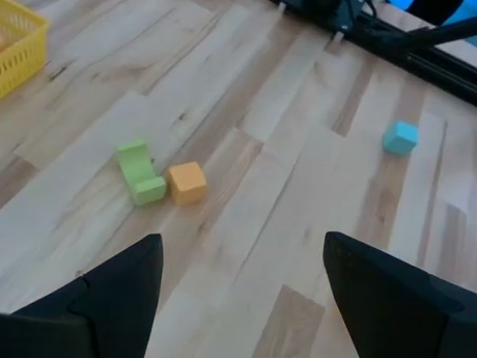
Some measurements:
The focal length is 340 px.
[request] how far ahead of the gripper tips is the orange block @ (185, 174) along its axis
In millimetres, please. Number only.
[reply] 220
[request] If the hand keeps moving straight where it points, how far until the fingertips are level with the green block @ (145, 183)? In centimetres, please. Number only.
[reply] 20.5
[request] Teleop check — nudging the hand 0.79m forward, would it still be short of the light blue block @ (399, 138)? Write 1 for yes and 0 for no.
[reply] 0
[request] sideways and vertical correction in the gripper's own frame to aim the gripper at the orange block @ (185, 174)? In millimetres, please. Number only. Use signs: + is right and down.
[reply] (-38, 44)
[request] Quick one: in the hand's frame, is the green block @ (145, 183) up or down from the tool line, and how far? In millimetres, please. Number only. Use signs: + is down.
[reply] 47
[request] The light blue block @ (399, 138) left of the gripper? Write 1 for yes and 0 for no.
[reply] 0
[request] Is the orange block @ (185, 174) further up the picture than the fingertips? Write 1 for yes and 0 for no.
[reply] 1
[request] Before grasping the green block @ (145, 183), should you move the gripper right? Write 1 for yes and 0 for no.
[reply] 0
